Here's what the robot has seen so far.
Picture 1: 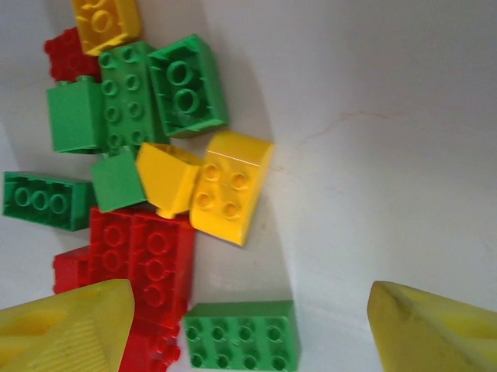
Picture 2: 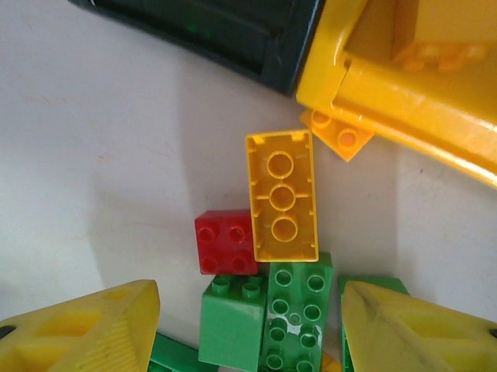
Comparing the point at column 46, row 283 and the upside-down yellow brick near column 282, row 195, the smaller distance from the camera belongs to the upside-down yellow brick near column 282, row 195.
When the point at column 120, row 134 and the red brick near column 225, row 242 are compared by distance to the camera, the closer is the red brick near column 225, row 242.
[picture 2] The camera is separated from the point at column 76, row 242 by 0.202 m.
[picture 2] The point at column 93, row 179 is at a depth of 0.192 m.
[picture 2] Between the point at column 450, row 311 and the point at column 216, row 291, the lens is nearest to the point at column 450, row 311.
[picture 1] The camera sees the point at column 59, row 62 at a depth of 0.192 m.
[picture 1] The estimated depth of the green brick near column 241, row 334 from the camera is 0.165 m.
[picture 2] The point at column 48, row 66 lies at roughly 0.187 m from the camera.
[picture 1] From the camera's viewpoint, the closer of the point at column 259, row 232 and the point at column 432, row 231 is the point at column 432, row 231.
